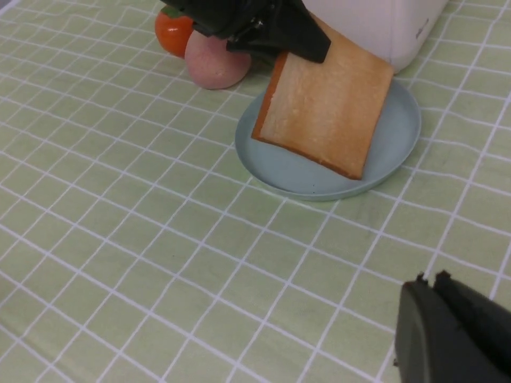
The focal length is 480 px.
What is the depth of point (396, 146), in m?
0.469
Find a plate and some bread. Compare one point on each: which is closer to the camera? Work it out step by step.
Plate: pixel (289, 174), depth ≈ 48.5 cm
Bread: pixel (324, 97), depth ≈ 43.6 cm
Depths: 43.6 < 48.5
Closer: bread
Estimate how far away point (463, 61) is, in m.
0.531
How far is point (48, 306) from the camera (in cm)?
45.9
